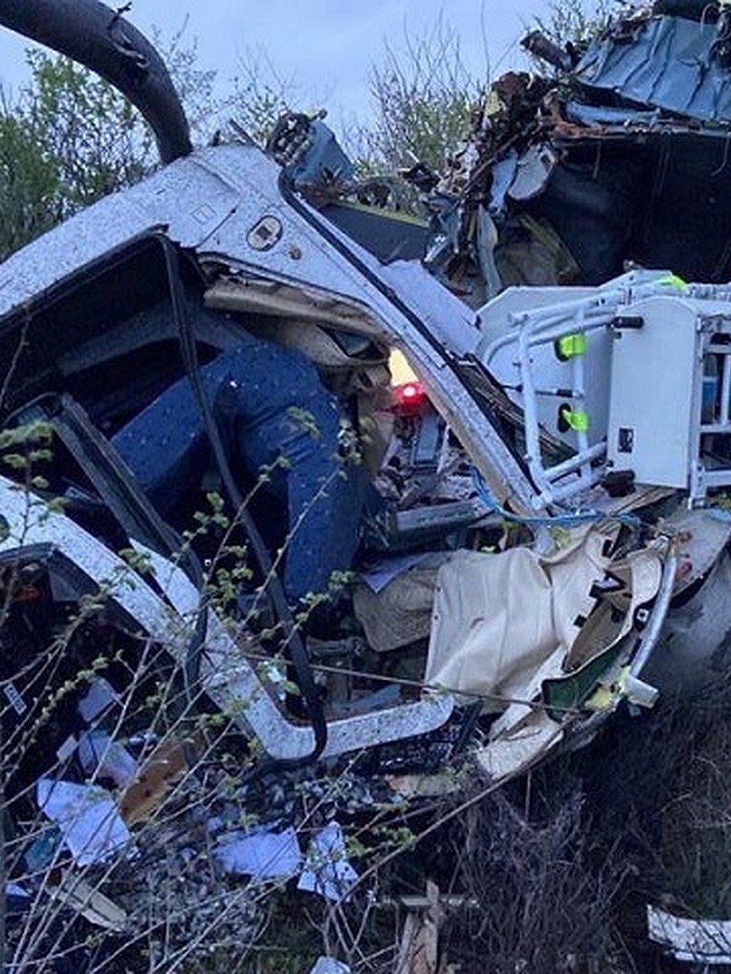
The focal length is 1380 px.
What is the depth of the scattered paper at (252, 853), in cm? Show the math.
Opposite edges: (215, 859), (301, 851)
True span ~ 23.3 cm
Span in the image = sqrt((301 - 215)**2 + (859 - 851)**2) = 86 px
Distance = focal length * true span / span in the image = 1380 * 23.3 / 86 = 373.9 cm
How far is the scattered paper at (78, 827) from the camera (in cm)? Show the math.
Opposite edges: (47, 778), (103, 863)
True span ~ 26.2 cm
Span in the image = sqrt((103 - 47)**2 + (863 - 778)**2) = 102 px
Distance = focal length * true span / span in the image = 1380 * 26.2 / 102 = 354.5 cm
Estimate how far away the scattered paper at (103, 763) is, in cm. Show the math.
Opposite edges: (79, 739), (133, 778)
True span ~ 18.9 cm
Span in the image = sqrt((133 - 79)**2 + (778 - 739)**2) = 67 px
Distance = focal length * true span / span in the image = 1380 * 18.9 / 67 = 389.3 cm
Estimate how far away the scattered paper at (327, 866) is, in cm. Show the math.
Opposite edges: (337, 823), (313, 893)
True span ~ 19.6 cm
Span in the image = sqrt((337 - 313)**2 + (893 - 823)**2) = 74 px
Distance = focal length * true span / span in the image = 1380 * 19.6 / 74 = 365.5 cm
